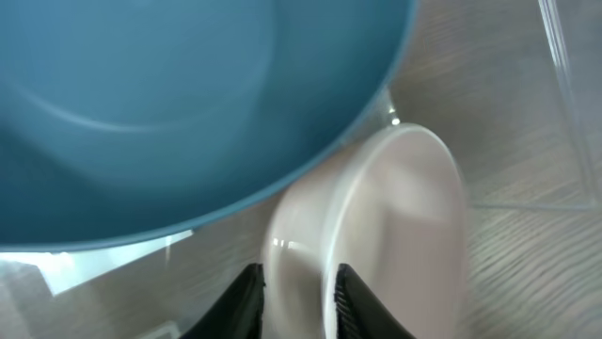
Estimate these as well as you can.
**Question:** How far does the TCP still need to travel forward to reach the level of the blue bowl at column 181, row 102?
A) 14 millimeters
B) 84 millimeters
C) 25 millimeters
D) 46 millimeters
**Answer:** B

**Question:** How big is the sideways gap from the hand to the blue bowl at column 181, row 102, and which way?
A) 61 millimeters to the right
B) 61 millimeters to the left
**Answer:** B

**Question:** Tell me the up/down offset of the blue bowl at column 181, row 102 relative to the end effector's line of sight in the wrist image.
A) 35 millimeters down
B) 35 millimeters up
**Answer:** B

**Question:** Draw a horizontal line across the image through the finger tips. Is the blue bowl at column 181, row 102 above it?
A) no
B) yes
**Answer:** B

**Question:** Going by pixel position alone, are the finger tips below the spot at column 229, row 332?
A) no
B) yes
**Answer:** A

